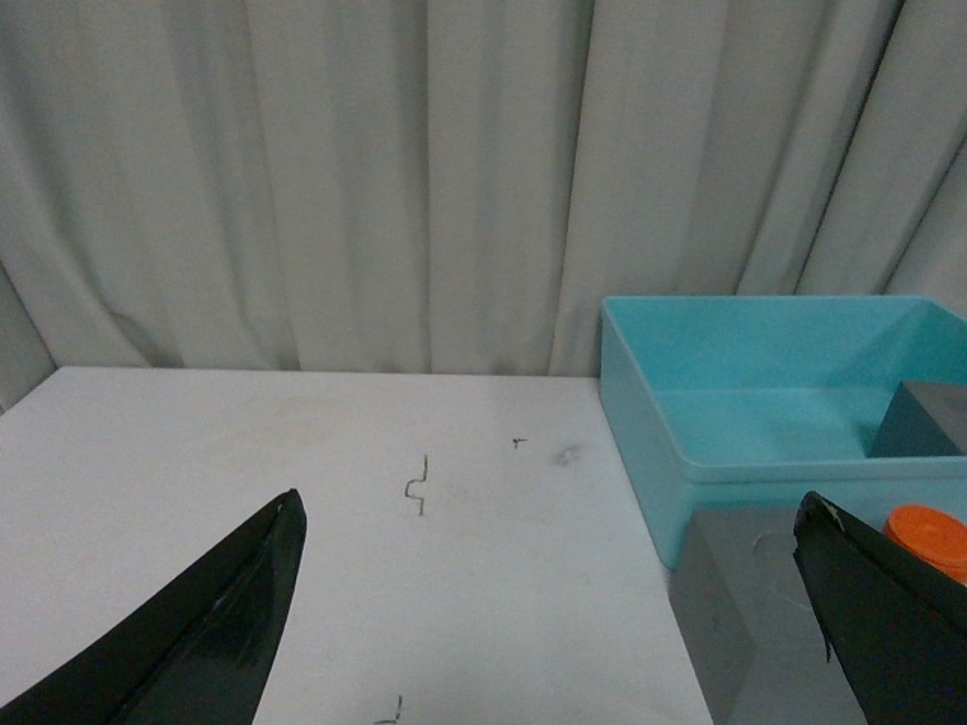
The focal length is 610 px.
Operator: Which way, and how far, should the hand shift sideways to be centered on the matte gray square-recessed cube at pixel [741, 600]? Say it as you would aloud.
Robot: twelve centimetres right
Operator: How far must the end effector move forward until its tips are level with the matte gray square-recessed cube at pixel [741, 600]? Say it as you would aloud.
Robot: twelve centimetres
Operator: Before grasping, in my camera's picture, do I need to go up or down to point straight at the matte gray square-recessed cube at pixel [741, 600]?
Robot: down
